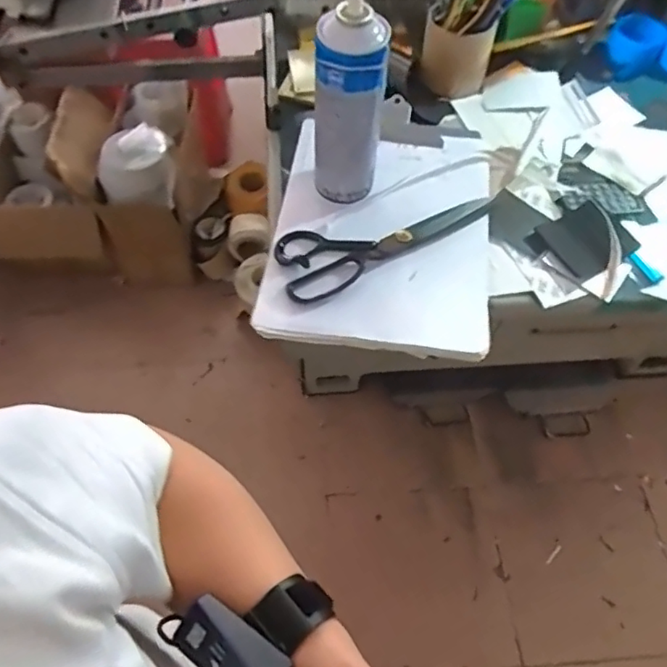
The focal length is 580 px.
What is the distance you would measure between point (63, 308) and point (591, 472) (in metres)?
1.516

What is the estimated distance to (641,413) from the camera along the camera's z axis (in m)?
1.506

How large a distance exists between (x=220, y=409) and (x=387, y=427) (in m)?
0.451

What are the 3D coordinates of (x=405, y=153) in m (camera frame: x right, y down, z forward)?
(0.084, -0.209, 0.671)

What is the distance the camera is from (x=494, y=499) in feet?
4.565

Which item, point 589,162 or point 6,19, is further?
point 6,19

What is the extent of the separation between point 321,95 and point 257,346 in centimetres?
112.9

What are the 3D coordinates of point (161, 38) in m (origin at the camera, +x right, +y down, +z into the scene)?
(-0.244, -0.418, 0.821)

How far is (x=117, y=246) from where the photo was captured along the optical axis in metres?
1.580

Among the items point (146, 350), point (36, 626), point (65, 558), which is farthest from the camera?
point (146, 350)

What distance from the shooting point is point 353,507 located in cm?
141.1

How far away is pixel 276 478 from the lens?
1.474 meters

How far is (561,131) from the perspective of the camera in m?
0.690

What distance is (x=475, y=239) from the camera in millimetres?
610

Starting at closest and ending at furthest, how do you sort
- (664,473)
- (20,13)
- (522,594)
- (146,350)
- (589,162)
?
(589,162) → (20,13) → (522,594) → (664,473) → (146,350)

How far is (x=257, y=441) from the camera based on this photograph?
1524 mm

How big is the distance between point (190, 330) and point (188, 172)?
445mm

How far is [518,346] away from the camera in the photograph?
1.359 metres

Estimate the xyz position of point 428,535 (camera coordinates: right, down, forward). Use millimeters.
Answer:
(226, 478, 1373)

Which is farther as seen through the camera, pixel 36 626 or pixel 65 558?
pixel 65 558

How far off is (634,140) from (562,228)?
0.603 feet

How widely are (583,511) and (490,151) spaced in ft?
3.432

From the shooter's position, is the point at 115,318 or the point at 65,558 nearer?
the point at 65,558
